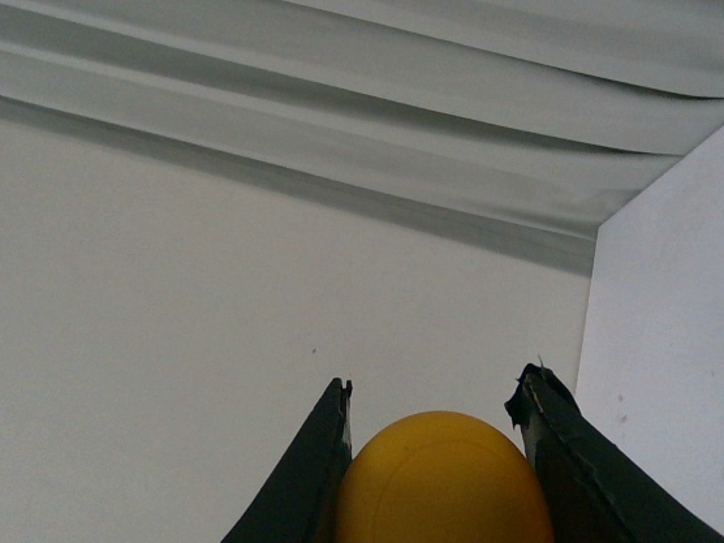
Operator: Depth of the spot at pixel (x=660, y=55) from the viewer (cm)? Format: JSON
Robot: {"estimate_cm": 47.4}
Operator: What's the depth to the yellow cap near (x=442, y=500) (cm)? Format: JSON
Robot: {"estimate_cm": 8.0}
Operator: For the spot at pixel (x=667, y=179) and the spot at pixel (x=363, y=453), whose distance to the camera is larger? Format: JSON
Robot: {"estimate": "spot at pixel (x=667, y=179)"}
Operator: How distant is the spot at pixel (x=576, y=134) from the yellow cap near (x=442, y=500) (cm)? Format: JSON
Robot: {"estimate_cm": 61.2}
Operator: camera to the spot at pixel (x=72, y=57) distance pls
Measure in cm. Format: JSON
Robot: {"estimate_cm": 65.3}
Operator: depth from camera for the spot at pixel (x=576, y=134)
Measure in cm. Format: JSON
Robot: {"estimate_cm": 60.6}
